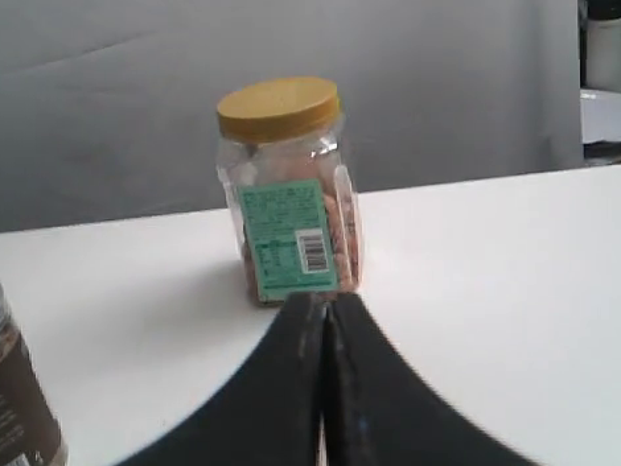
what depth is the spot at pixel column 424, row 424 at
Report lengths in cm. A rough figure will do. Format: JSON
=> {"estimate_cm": 7}
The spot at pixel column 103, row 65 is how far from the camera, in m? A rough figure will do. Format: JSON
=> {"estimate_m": 0.92}
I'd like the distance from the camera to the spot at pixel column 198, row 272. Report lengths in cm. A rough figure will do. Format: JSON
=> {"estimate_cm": 61}
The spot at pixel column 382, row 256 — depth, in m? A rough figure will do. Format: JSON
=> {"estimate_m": 0.59}
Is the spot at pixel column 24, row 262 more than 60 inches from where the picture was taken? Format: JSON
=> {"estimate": false}
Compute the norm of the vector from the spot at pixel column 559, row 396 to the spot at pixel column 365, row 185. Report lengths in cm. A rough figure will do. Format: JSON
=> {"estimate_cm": 59}
